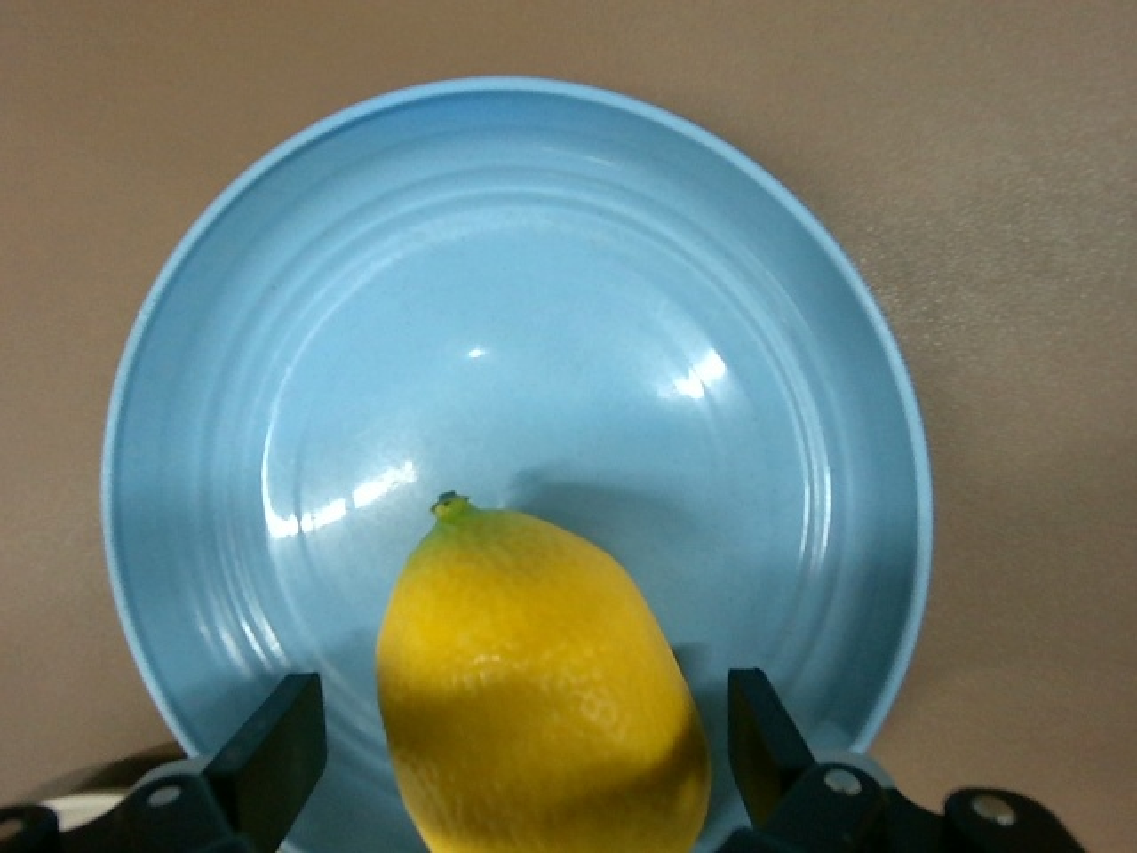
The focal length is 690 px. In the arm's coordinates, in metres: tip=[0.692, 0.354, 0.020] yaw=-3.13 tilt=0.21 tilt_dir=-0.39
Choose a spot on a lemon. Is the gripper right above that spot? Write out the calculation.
Lemon: pixel (542, 724)
Where the gripper would land: (527, 679)
Offset right in the image ≈ 0.014 m
Offset up in the image ≈ 0.010 m, ignoring height (the point only appears below the landing spot because of the viewpoint)
Image right, in the arm's axes = (cos(yaw), sin(yaw)) = (cos(-3.13), sin(-3.13)) = (-1.000, -0.012)
Image up, in the arm's axes = (-sin(yaw), cos(yaw)) = (0.012, -1.000)
Move = offset right · image right + offset up · image up = 0.014 · (-1.000, -0.012) + 0.010 · (0.012, -1.000) = (-0.014, -0.010) m
New position = tip + move = (0.692, 0.354) + (-0.014, -0.010) = (0.678, 0.344) m
Length of the move = √((-0.014)² + (-0.010)²) = 0.017 m
Lined up (within 0.02 m)? 0.017 < 0.02, so yes
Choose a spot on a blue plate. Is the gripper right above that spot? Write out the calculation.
Blue plate: pixel (526, 294)
Where the gripper would land: (527, 679)
Offset right in the image ≈ -0.002 m
Offset up in the image ≈ 0.094 m
Image right, in the arm's axes = (cos(yaw), sin(yaw)) = (cos(-3.13), sin(-3.13)) = (-1.000, -0.012)
Image up, in the arm's axes = (-sin(yaw), cos(yaw)) = (0.012, -1.000)
Move = offset right · image right + offset up · image up = -0.002 · (-1.000, -0.012) + 0.094 · (0.012, -1.000) = (0.003, -0.094) m
New position = tip + move = (0.692, 0.354) + (0.003, -0.094) = (0.695, 0.260) m
Length of the move = √(0.003² + (-0.094)²) = 0.094 m
Lined up (within 0.02 m)? 0.094 ≥ 0.02, so no
